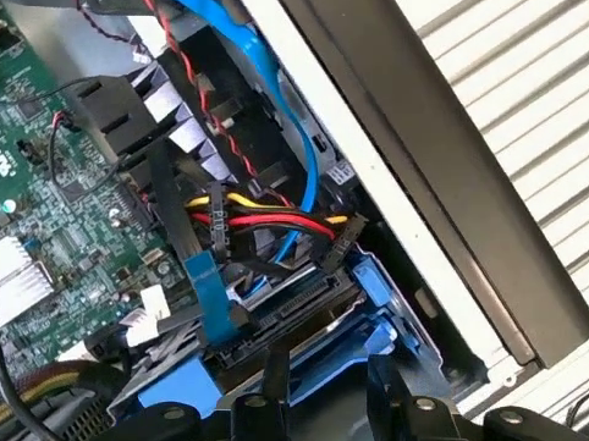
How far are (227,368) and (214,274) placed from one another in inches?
2.52

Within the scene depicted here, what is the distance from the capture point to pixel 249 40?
0.172 metres

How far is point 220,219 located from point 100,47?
0.236 m

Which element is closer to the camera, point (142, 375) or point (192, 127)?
point (142, 375)

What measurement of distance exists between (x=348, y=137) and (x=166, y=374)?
110 millimetres

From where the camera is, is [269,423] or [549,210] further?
[549,210]

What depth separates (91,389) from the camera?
241mm

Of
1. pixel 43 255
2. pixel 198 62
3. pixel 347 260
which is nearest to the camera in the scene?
pixel 347 260

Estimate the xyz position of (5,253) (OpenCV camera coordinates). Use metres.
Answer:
(-0.180, 0.021, 0.297)

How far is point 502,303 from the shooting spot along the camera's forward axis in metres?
0.169

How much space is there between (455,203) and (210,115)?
10.3 cm

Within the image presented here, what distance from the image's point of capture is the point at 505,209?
0.559 ft

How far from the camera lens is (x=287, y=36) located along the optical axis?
16.6 centimetres

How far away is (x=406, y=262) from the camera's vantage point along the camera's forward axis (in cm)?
18.2

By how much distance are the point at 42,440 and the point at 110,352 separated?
0.169ft

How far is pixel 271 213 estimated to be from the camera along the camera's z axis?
14.3 cm

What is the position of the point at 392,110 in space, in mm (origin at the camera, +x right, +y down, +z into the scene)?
(34, -38, 166)

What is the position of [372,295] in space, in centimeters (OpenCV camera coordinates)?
(2.9, 2.8, 17.8)

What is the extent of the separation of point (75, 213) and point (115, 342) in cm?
9.8

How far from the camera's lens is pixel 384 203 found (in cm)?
16.7

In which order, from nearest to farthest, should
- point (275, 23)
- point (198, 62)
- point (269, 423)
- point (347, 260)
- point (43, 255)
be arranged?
point (269, 423) < point (275, 23) < point (347, 260) < point (198, 62) < point (43, 255)

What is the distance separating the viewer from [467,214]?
0.168 meters

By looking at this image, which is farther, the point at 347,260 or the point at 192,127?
the point at 192,127
